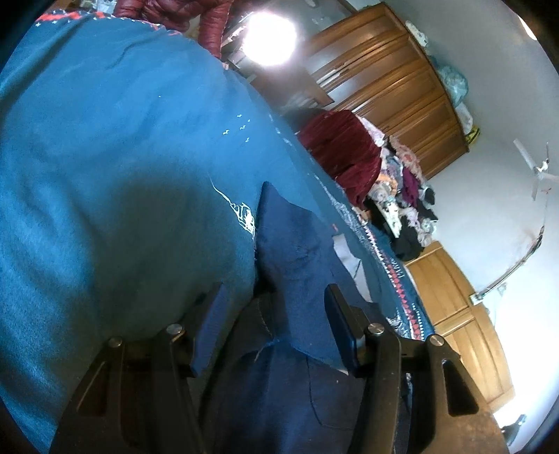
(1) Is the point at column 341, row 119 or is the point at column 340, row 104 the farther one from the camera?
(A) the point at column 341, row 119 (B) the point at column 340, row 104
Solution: B
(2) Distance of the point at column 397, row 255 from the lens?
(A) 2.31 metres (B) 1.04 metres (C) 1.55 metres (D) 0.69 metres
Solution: C
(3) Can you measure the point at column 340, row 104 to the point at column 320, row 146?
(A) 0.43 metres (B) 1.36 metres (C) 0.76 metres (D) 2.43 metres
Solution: C
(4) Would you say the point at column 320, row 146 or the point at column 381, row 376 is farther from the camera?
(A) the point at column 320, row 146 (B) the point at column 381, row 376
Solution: A
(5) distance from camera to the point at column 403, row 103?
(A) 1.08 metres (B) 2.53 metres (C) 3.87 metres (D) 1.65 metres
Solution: D
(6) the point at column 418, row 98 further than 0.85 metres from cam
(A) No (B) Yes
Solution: B
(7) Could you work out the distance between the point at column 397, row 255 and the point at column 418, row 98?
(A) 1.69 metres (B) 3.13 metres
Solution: A
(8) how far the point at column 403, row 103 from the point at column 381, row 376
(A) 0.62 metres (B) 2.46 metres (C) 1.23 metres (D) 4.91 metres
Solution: B
